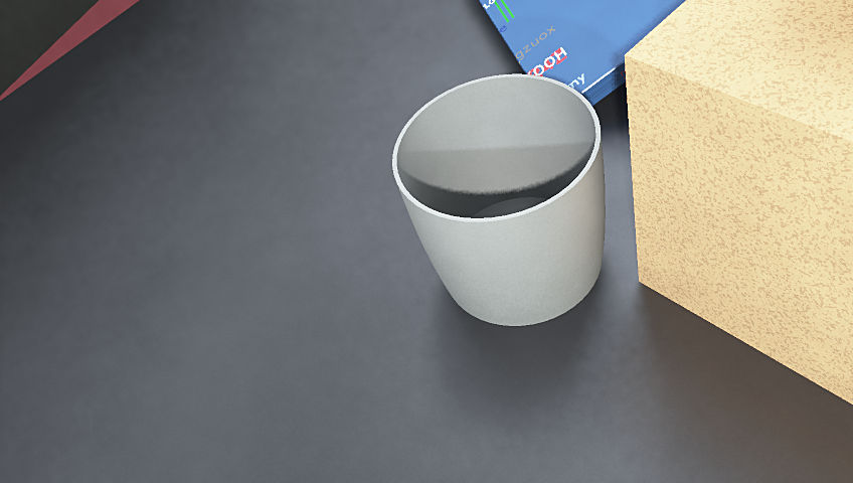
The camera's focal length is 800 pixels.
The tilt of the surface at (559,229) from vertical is 1 deg.
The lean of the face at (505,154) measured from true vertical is 4 deg.
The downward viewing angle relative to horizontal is 48 deg.
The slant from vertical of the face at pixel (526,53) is 68 deg.
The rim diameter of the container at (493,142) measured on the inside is 6.5 cm.
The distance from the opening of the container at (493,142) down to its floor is 5.8 cm.
